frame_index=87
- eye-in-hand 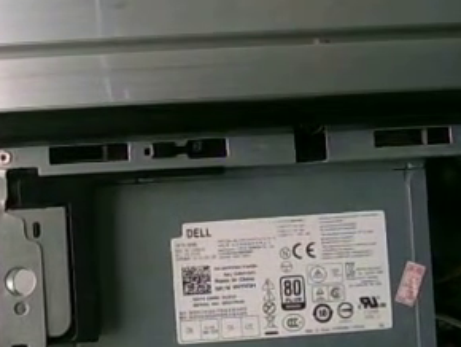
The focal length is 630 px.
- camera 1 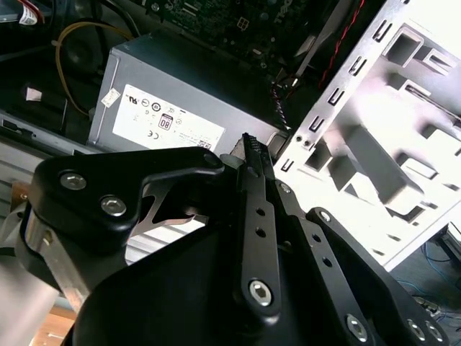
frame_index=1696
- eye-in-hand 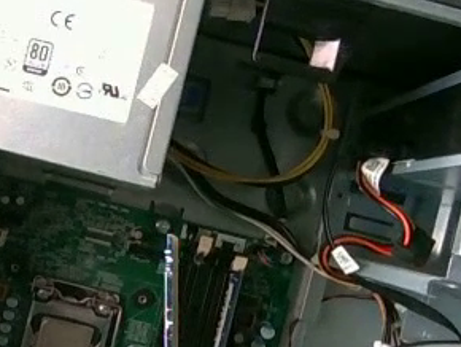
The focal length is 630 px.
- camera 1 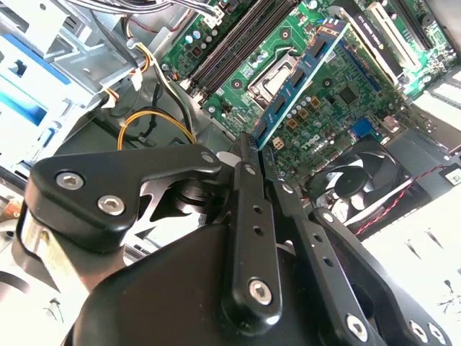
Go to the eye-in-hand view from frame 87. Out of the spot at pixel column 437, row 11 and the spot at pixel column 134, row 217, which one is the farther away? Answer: the spot at pixel column 437, row 11
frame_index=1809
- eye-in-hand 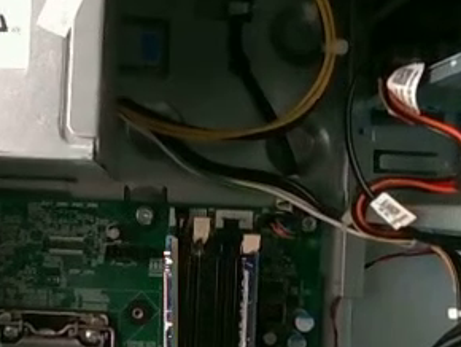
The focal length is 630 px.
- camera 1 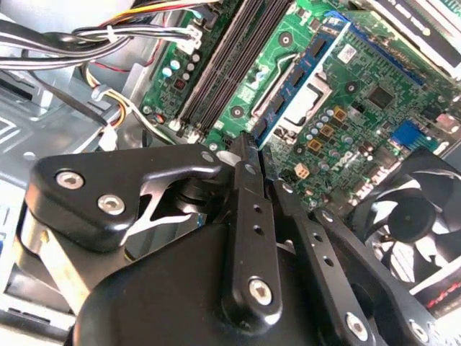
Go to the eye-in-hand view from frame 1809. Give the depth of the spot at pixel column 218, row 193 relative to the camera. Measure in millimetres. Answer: 286 millimeters
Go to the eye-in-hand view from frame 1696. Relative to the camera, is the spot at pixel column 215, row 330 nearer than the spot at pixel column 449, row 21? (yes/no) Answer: no
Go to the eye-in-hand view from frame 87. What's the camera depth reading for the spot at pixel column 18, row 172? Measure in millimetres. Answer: 205 millimeters
